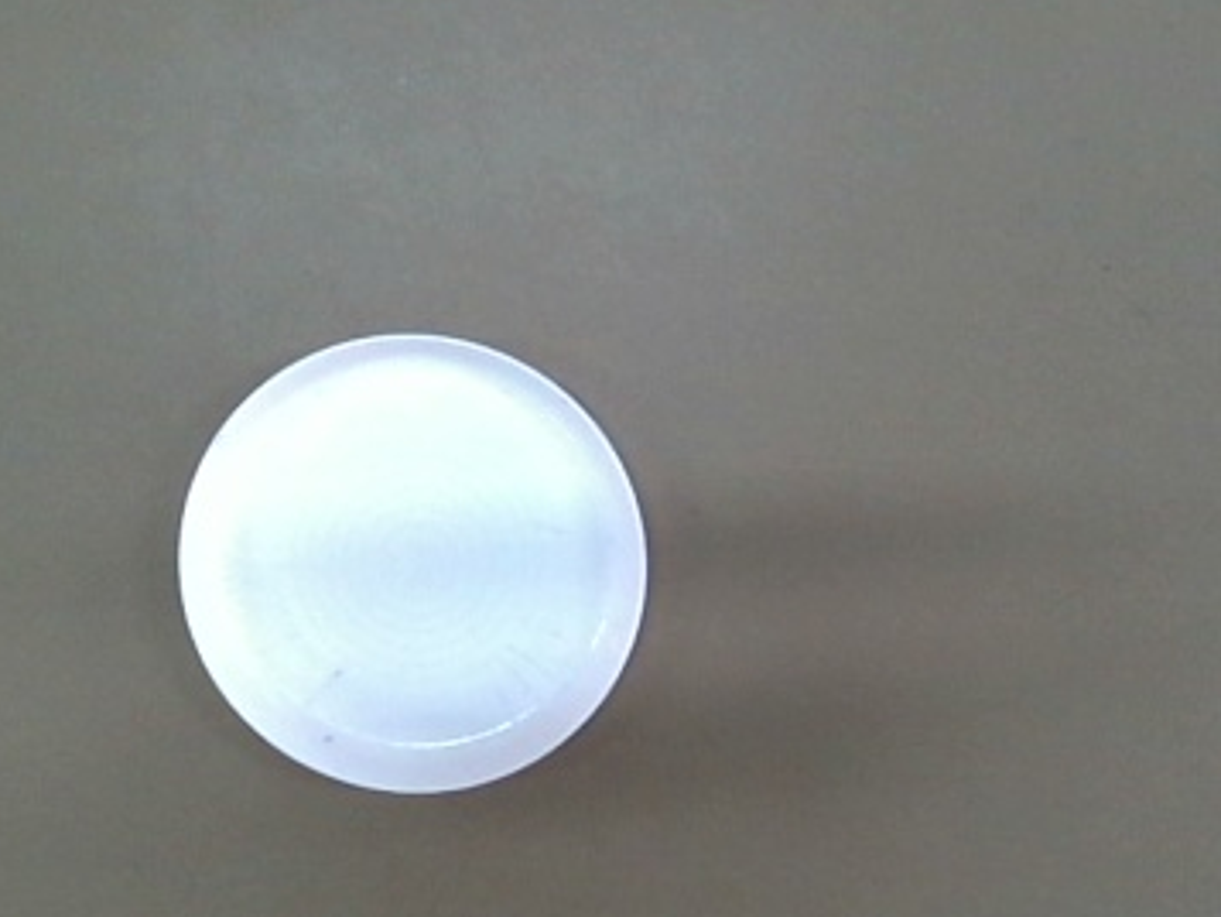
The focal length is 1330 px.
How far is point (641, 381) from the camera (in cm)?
53.3
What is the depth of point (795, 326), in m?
0.53
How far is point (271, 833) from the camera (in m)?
0.56
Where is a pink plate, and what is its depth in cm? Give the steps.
Pixel: (415, 566)
Edges: (179, 564), (648, 564)
Span in pixels = 648 − 179 = 469 px
Actual span ≈ 18.7 cm
Distance from the camera = focal length × actual span / span in pixels = 1330 × 18.7 / 469 = 53.0 cm
